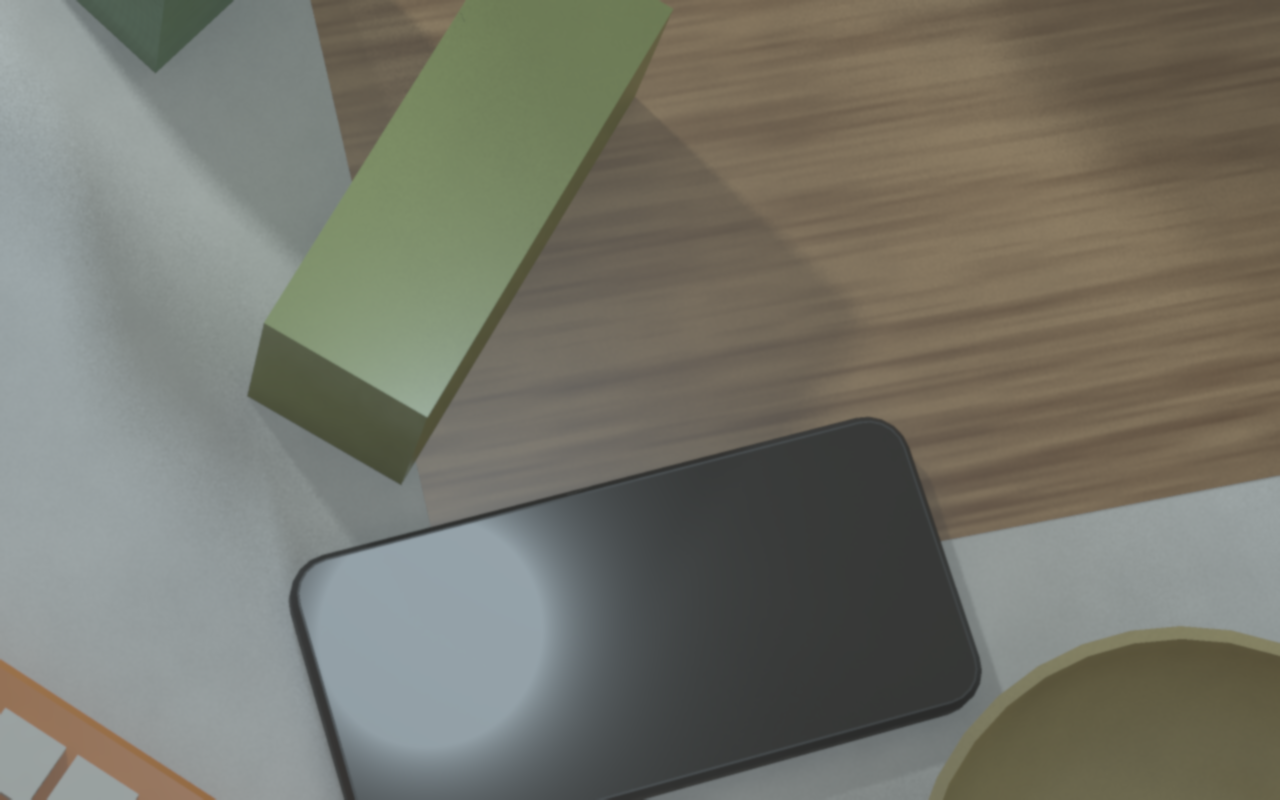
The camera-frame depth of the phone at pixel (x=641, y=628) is 890 millimetres.
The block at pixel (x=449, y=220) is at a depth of 862 millimetres.
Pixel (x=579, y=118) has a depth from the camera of 875 millimetres.
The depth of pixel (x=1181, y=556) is 926 millimetres.
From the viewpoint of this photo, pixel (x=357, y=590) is 881 millimetres away.
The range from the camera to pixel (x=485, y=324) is 865 millimetres.
